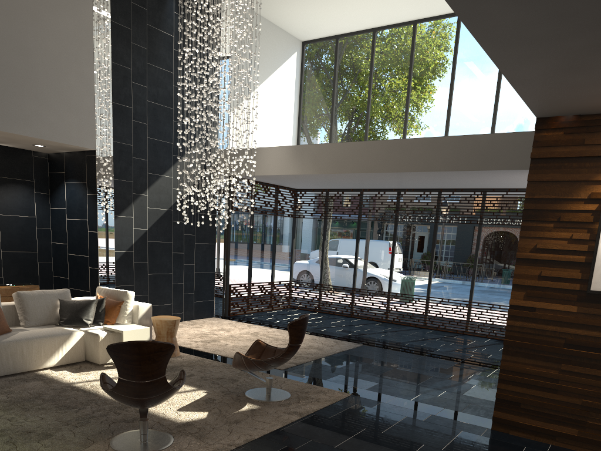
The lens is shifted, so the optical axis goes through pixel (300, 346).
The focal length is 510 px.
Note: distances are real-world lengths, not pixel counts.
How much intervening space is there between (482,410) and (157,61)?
7.37 m

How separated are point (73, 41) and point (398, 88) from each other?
610 centimetres

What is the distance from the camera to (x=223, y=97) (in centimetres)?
798

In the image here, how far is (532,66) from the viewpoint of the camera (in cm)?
311

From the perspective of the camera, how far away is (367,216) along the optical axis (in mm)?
10954

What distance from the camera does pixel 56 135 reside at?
706 centimetres

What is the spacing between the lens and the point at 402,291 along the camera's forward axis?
10.7m

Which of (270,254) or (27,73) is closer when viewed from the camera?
(27,73)

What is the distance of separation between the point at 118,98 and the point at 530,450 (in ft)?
24.6

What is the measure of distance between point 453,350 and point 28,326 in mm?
6322

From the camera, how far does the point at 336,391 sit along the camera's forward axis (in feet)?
18.8

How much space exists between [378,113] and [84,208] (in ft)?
20.4

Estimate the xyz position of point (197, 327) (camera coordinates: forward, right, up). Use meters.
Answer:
(9.07, -1.85, 0.34)

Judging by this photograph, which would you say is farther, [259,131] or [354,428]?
[259,131]

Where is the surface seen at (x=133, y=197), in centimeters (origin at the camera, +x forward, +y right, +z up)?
(827, -273, 245)

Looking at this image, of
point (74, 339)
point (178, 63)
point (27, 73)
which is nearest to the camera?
point (74, 339)

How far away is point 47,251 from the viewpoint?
8559mm

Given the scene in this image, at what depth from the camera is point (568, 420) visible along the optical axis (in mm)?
4476

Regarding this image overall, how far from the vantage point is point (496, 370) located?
7.25m

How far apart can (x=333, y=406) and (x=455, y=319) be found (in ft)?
18.7

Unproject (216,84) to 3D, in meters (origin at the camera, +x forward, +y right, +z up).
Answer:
(8.21, -1.36, 4.26)

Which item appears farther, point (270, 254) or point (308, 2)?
point (270, 254)

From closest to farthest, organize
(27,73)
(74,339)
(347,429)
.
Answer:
(347,429), (74,339), (27,73)
